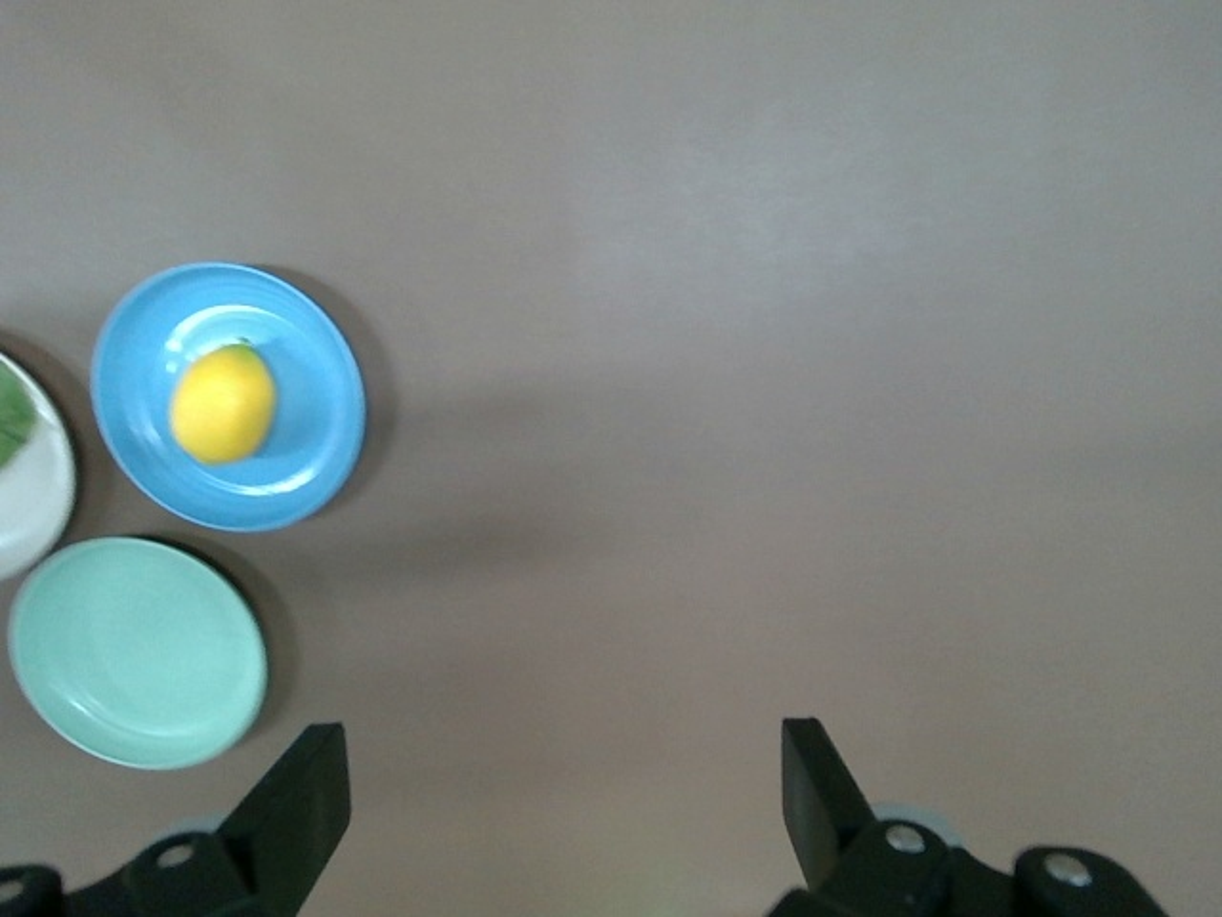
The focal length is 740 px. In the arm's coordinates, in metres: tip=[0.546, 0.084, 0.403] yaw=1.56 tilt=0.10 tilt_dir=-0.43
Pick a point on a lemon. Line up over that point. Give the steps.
Lemon: pixel (222, 402)
Going straight down, the gripper lands at: (618, 428)
Error right in the picture ~ -0.269 m
Error up in the picture ~ 0.029 m
Picture right, in the arm's axes = (cos(yaw), sin(yaw)) = (cos(1.56), sin(1.56)) = (0.011, 1.000)
Picture up, in the arm's axes = (-sin(yaw), cos(yaw)) = (-1.000, 0.011)
Move = error right * picture right + error up * picture up = -0.269 * (0.011, 1.000) + 0.029 * (-1.000, 0.011) = (-0.032, -0.269) m
Target = tip + move = (0.546, 0.084) + (-0.032, -0.269) = (0.514, -0.185) m
Length of the move = sqrt((-0.032)**2 + (-0.269)**2) = 0.271 m
Already lined up (within 0.02 m)? 0.271 >= 0.02, so no
